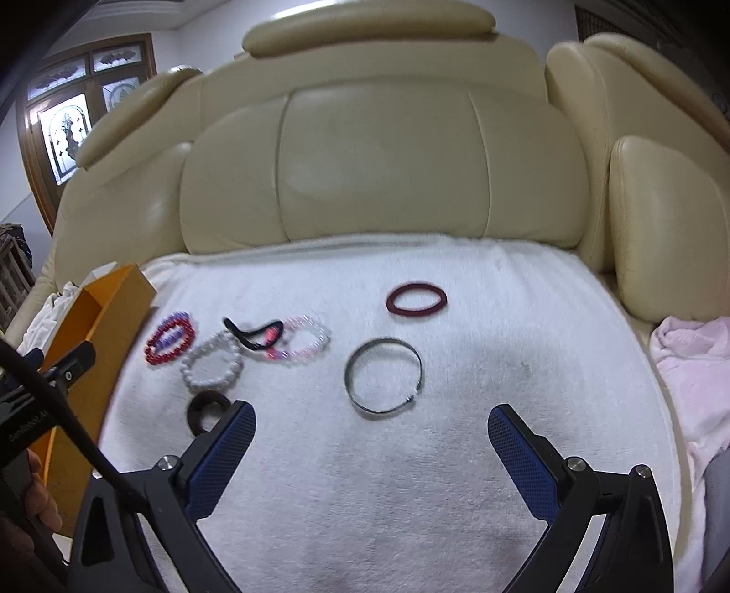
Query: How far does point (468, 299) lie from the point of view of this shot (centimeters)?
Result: 26
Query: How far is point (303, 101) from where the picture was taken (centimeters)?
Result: 31
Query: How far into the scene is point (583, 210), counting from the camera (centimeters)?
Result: 33
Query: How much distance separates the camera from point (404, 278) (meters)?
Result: 0.29
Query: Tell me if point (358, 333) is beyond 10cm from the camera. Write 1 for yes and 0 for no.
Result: 1
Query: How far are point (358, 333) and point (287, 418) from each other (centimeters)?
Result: 10
